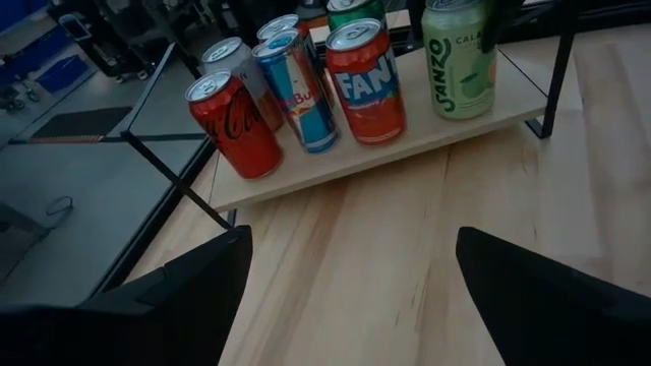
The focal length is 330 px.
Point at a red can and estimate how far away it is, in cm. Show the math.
Location: (236, 124)
Opposite edges: (202, 77), (269, 173)
Apparent size = √((269 − 202)² + (173 − 77)²) = 117 px
Real size ≈ 13.0 cm
Distance = focal length × real size / apparent size = 330 × 13.0 / 117 = 36.7 cm
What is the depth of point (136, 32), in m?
3.390
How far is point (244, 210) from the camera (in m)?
0.454
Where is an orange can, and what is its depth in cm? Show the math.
Location: (365, 80)
Opposite edges: (351, 21), (378, 144)
Apparent size = √((378 − 351)² + (144 − 21)²) = 126 px
Real size ≈ 12.8 cm
Distance = focal length × real size / apparent size = 330 × 12.8 / 126 = 33.5 cm
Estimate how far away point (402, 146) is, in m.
0.370
